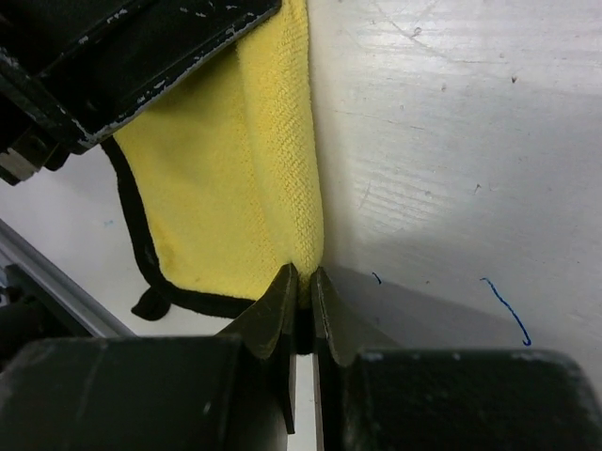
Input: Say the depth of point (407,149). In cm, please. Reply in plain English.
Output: Measured from the camera, point (407,149) is 12.1 centimeters away.
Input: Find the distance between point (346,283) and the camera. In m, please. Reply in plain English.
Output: Seen from the camera, point (346,283) lies at a depth of 0.149 meters.
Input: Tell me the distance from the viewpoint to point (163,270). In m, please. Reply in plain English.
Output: The camera sees point (163,270) at a depth of 0.206 meters.
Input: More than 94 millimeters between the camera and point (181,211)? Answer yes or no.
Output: yes
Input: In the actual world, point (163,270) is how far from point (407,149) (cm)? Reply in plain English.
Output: The straight-line distance between point (163,270) and point (407,149) is 15.0 centimeters.
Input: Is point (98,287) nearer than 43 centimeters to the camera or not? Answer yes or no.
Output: yes
